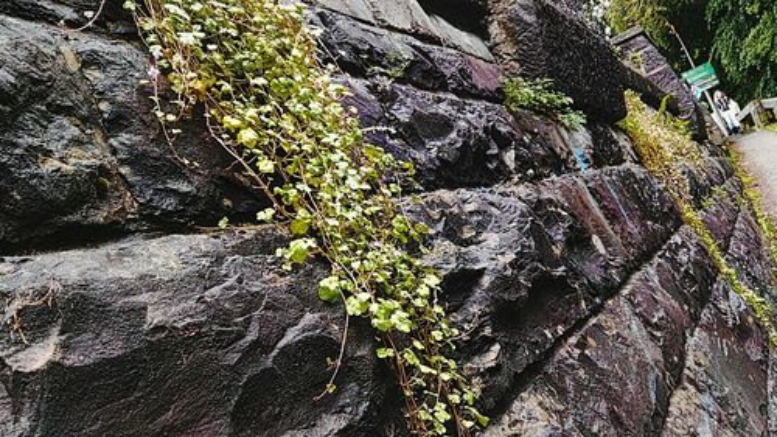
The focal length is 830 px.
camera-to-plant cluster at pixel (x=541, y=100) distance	8 feet
